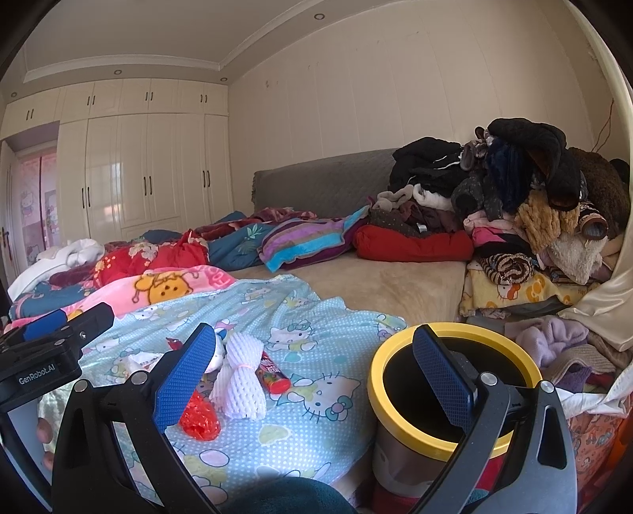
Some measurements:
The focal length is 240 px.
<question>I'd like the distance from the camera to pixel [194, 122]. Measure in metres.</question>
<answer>2.542 metres</answer>
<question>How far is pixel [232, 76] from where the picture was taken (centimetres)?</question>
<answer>251.5 centimetres</answer>
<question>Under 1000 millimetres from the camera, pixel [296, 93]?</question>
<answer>no</answer>
